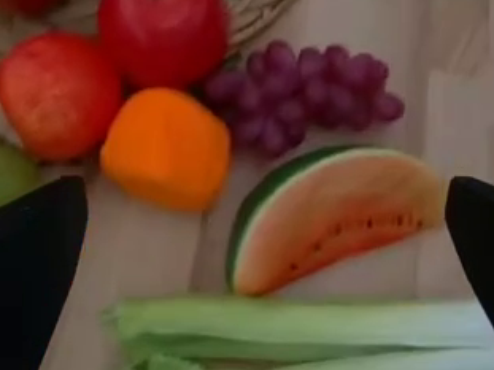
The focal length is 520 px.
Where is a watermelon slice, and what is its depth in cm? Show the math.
Pixel: (350, 197)
Edge pixels: (228, 246), (427, 167)
Apparent size = √((427 − 228)² + (246 − 167)²) = 214 px
Real size ≈ 13.1 cm
Depth = focal length × real size ÷ apparent size = 520 × 13.1 ÷ 214 = 31.8 cm
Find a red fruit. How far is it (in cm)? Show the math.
Pixel: (164, 16)
Edge pixels: (99, 22), (227, 22)
Apparent size = 227 − 99 = 128 px
Real size ≈ 7.4 cm
Depth = focal length × real size ÷ apparent size = 520 × 7.4 ÷ 128 = 30.1 cm
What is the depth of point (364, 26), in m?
0.384
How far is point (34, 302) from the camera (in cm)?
8.3
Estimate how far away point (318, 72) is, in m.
0.319
